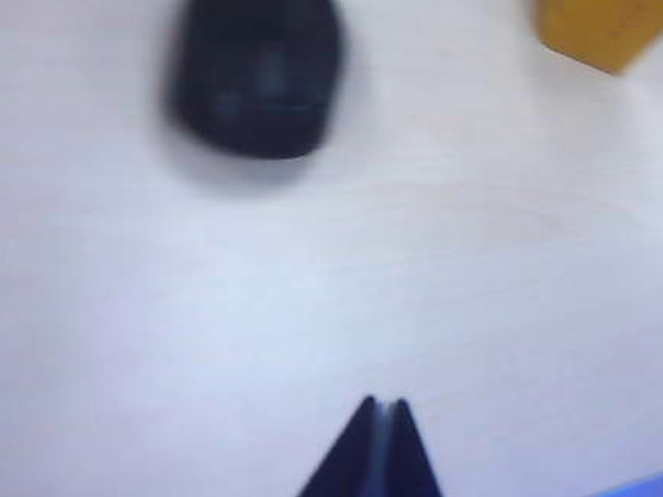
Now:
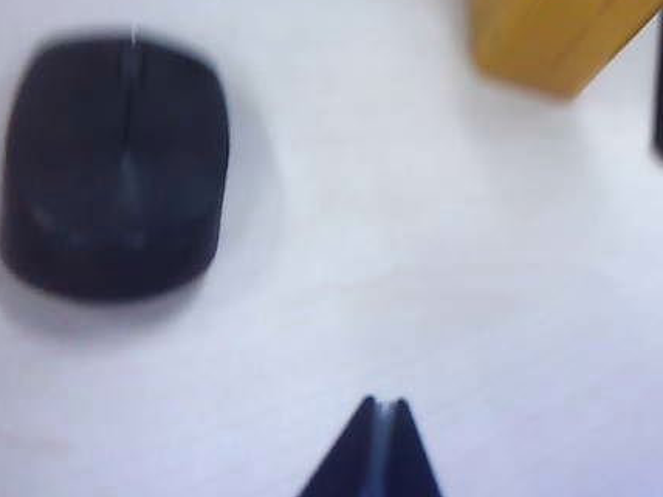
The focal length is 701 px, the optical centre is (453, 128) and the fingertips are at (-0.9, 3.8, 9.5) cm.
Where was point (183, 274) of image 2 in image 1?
[300, 149]
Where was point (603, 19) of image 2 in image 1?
out of view
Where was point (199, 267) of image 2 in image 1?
[311, 146]
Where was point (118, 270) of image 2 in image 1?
[258, 129]
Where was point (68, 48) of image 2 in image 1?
out of view
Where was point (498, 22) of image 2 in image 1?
out of view
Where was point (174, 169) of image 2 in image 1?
[306, 62]
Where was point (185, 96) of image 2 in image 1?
[314, 13]
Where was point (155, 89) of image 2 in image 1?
[295, 2]
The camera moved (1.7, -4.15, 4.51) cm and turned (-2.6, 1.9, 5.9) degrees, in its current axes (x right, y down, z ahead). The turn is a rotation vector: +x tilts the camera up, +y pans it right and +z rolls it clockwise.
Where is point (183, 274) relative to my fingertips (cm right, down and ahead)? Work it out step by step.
Match in image 1: (300, 149)
Lens distortion: small
With the camera's turn undone = (300, 149) rotated by (2.6, -1.9, -5.9) degrees = (277, 134)
Shift in y = 134 - 274 = -140 px
Pixels from centre = 134 - 128 = 6 px
Depth = (focal length × move down - pixels from centre × move ahead) / shift = (701 × (-4.15) - 6 × 4.51) / (-140) = (-2909.15 - 27.06) / (-140) = -2936.21 / (-140) = 21.0 cm
Right of the camera = (x - centre x) × depth / focal length = (183 - 453) × 21.0 / 701 = -8.1 cm
Down from the camera = (y - centre y) × depth / focal length = (274 - 128) × 21.0 / 701 = 4.4 cm
Offset = (right, down, depth) - fingertips = (-8.1, 4.4, 21.0) - (-0.9, 3.8, 9.5) = (-7.2, 0.6, 11.5) cm
Would closing now pinch that exact spot? no
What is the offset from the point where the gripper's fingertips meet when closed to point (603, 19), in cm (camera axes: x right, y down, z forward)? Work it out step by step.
Match in image 1: out of view, so can't triangulate
Depth ≈ 29.7 cm
Right of the camera = (x - centre x) × depth / focal length = (603 - 453) × 29.7 / 701 = 6.4 cm
Down from the camera = (y - centre y) × depth / focal length = (19 - 128) × 29.7 / 701 = -4.6 cm
Offset = (right, down, depth) - fingertips = (6.4, -4.6, 29.7) - (-0.9, 3.8, 9.5) = (7.3, -8.4, 20.2) cm
Would closing now pinch that exact spot? no
